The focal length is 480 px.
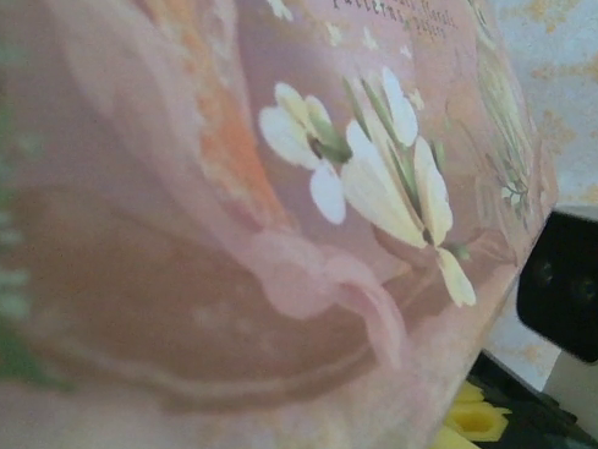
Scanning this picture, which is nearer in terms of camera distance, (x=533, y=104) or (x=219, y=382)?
(x=219, y=382)

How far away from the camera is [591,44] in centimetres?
51.8

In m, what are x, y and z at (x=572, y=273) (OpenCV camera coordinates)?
(0.084, 0.015, 0.144)

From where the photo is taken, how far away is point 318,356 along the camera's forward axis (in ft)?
0.208

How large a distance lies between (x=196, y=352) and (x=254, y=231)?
1.7 centimetres

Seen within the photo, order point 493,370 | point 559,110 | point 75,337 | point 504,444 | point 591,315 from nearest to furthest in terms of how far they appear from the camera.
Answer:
point 75,337 < point 504,444 < point 591,315 < point 493,370 < point 559,110

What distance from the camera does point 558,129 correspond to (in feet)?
1.811

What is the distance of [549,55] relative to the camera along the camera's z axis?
54.0cm

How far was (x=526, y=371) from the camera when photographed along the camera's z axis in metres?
0.633

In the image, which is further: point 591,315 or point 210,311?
point 591,315

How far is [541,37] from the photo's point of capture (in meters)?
0.541

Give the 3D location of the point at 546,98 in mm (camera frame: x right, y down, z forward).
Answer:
(284, -145, 551)

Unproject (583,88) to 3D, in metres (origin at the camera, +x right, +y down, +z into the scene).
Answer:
(0.316, -0.150, 0.530)

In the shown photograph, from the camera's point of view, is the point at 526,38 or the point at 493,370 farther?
the point at 526,38

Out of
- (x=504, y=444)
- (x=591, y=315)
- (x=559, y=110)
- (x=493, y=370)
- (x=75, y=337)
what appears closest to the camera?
(x=75, y=337)

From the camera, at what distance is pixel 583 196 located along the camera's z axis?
0.554 m

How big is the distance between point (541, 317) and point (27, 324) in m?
0.157

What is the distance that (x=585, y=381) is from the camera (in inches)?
5.79

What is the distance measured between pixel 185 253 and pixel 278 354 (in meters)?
0.017

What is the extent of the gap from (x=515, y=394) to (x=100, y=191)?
14.5 cm

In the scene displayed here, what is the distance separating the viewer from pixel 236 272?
5.9cm

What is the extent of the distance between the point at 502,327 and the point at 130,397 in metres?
0.670
